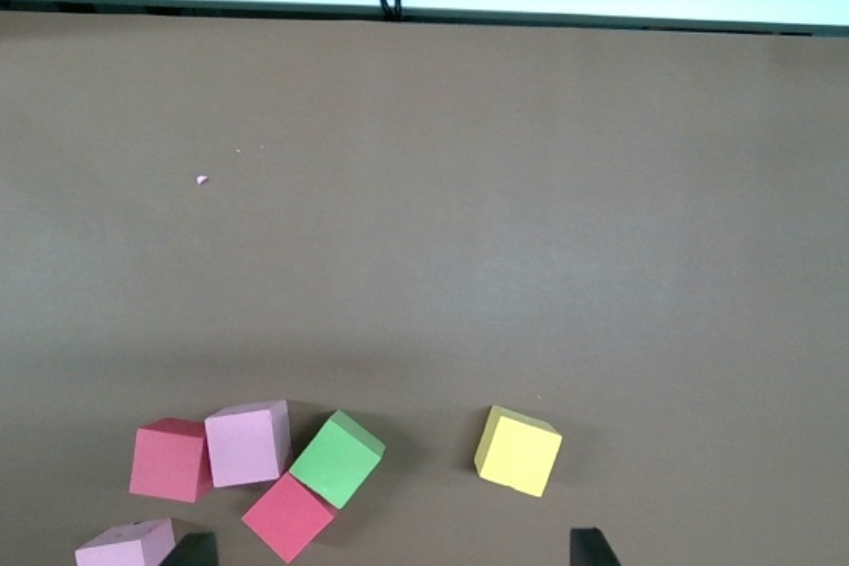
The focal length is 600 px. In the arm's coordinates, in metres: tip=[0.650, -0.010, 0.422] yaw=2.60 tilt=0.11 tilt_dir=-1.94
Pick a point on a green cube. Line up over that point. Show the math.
Green cube: pixel (340, 456)
Spot straight below the gripper: (429, 378)
Error right in the picture ≈ -0.078 m
Error up in the picture ≈ -0.063 m
Picture right, in the arm's axes = (cos(yaw), sin(yaw)) = (cos(2.60), sin(2.60)) = (-0.857, 0.516)
Picture up, in the arm's axes = (-sin(yaw), cos(yaw)) = (-0.516, -0.857)
Move = error right × picture right + error up × picture up = -0.078 × (-0.857, 0.516) + (-0.063) × (-0.516, -0.857) = (0.099, 0.014) m
Target = tip + move = (0.650, -0.010) + (0.099, 0.014) = (0.749, 0.004) m
Distance to move = √(0.099² + 0.014²) = 0.100 m
Already lined up (within 0.02 m)? 0.100 ≥ 0.02, so no
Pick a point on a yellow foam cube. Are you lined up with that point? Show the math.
Yellow foam cube: pixel (518, 444)
Spot straight below the gripper: (429, 378)
Error right in the picture ≈ 0.079 m
Error up in the picture ≈ -0.053 m
Picture right, in the arm's axes = (cos(yaw), sin(yaw)) = (cos(2.60), sin(2.60)) = (-0.857, 0.516)
Picture up, in the arm's axes = (-sin(yaw), cos(yaw)) = (-0.516, -0.857)
Move = error right × picture right + error up × picture up = 0.079 × (-0.857, 0.516) + (-0.053) × (-0.516, -0.857) = (-0.040, 0.086) m
Target = tip + move = (0.650, -0.010) + (-0.040, 0.086) = (0.610, 0.076) m
Distance to move = √((-0.040)² + 0.086²) = 0.095 m
Lined up (within 0.02 m)? 0.095 ≥ 0.02, so no
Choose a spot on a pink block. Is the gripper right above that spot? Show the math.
Pink block: pixel (172, 467)
Spot straight below the gripper: (429, 378)
Error right in the picture ≈ -0.229 m
Error up in the picture ≈ -0.072 m
Picture right, in the arm's axes = (cos(yaw), sin(yaw)) = (cos(2.60), sin(2.60)) = (-0.857, 0.516)
Picture up, in the arm's axes = (-sin(yaw), cos(yaw)) = (-0.516, -0.857)
Move = error right × picture right + error up × picture up = -0.229 × (-0.857, 0.516) + (-0.072) × (-0.516, -0.857) = (0.233, -0.056) m
Target = tip + move = (0.650, -0.010) + (0.233, -0.056) = (0.883, -0.066) m
Distance to move = √(0.233² + (-0.056)²) = 0.240 m
Lined up (within 0.02 m)? 0.240 ≥ 0.02, so no
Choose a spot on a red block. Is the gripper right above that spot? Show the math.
Red block: pixel (288, 517)
Spot straight below the gripper: (429, 378)
Error right in the picture ≈ -0.125 m
Error up in the picture ≈ -0.117 m
Picture right, in the arm's axes = (cos(yaw), sin(yaw)) = (cos(2.60), sin(2.60)) = (-0.857, 0.516)
Picture up, in the arm's axes = (-sin(yaw), cos(yaw)) = (-0.516, -0.857)
Move = error right × picture right + error up × picture up = -0.125 × (-0.857, 0.516) + (-0.117) × (-0.516, -0.857) = (0.167, 0.036) m
Target = tip + move = (0.650, -0.010) + (0.167, 0.036) = (0.817, 0.026) m
Distance to move = √(0.167² + 0.036²) = 0.171 m
Lined up (within 0.02 m)? 0.171 ≥ 0.02, so no
